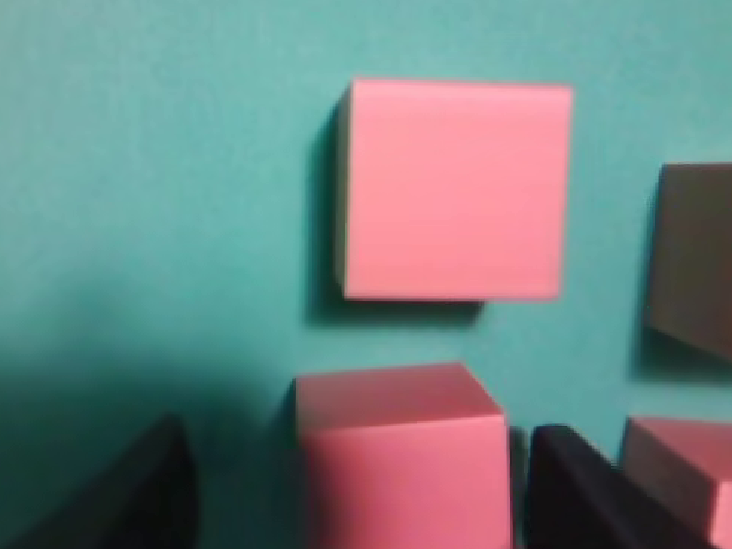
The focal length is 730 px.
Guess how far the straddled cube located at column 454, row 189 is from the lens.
about 102 millimetres
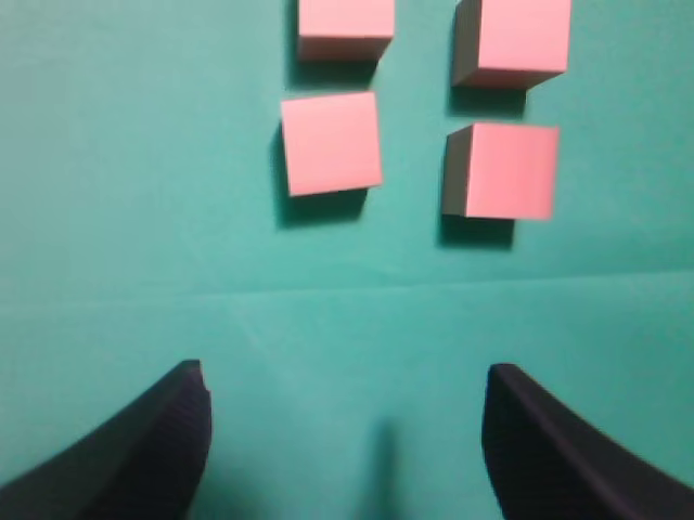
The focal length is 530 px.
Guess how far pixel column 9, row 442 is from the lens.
about 195 millimetres
